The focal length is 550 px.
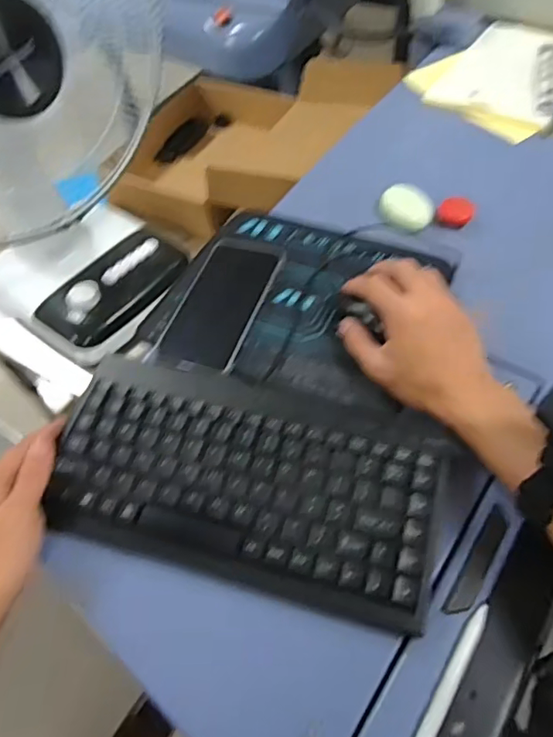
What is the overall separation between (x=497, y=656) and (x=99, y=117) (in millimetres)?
777

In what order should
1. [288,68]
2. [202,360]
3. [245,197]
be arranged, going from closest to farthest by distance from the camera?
1. [202,360]
2. [245,197]
3. [288,68]

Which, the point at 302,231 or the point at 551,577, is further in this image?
the point at 302,231

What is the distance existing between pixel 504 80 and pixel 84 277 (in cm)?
67.8

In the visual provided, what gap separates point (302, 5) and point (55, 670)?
1.475 metres

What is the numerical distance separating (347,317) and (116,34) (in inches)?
20.95

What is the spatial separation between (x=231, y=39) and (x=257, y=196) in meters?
0.676

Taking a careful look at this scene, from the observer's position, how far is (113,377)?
1.512ft

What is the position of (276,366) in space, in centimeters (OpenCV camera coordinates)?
(0.0, -0.2, 48.3)

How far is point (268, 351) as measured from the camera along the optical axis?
493 mm

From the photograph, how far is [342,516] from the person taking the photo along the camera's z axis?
14.82 inches

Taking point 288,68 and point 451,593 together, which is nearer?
point 451,593

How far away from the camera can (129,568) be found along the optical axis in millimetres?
373

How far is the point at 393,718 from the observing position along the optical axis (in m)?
0.327

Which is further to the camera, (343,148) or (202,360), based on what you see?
(343,148)

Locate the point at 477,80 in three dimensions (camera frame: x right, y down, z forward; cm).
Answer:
(27.0, -38.6, 72.1)

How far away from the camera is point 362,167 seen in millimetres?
663

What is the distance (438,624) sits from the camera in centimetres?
35.3

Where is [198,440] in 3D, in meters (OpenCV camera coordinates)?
(-0.060, 0.055, 0.423)

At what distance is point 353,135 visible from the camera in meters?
0.690

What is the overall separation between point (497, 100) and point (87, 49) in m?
0.535

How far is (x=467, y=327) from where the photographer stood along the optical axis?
41.3 centimetres

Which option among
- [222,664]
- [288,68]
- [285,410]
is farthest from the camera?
[288,68]
